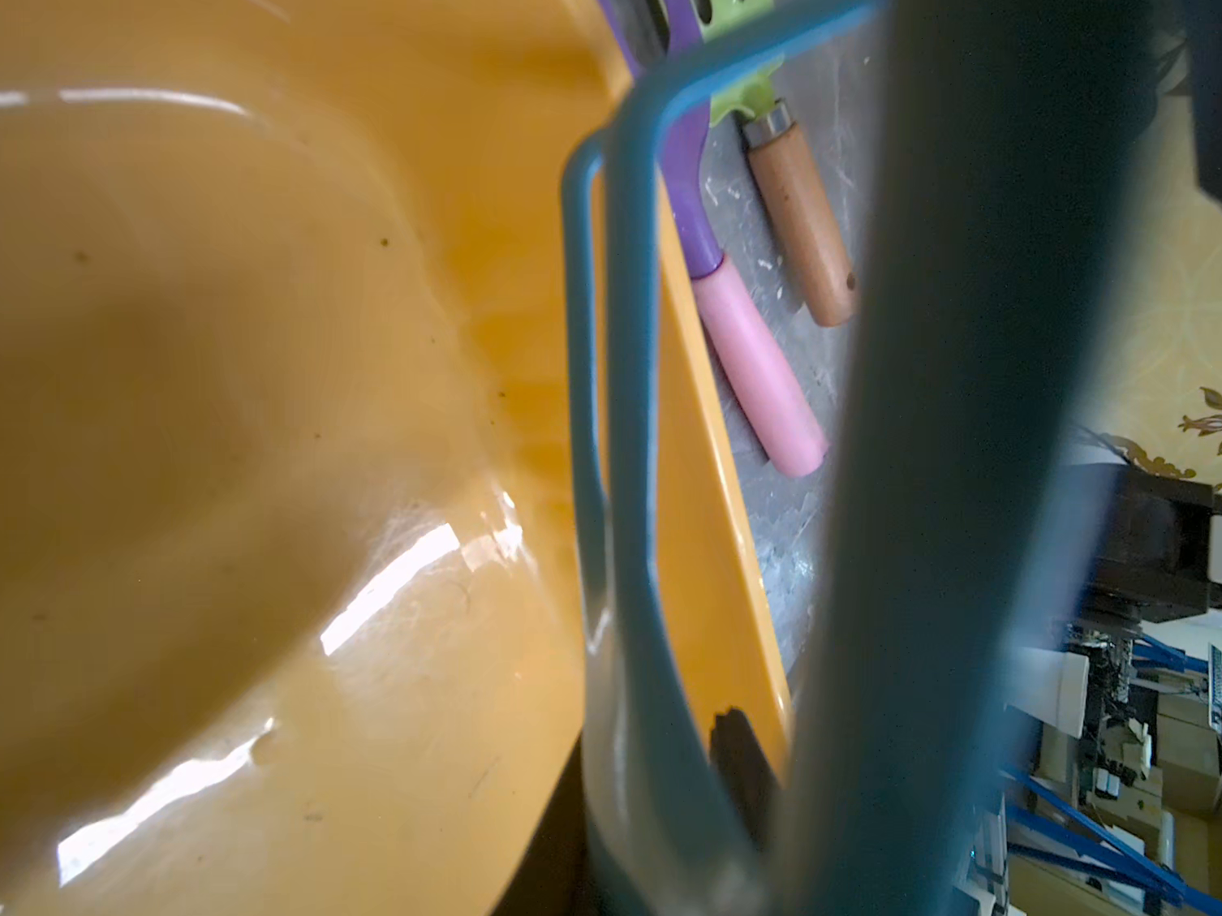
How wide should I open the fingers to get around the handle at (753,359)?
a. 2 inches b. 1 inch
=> b
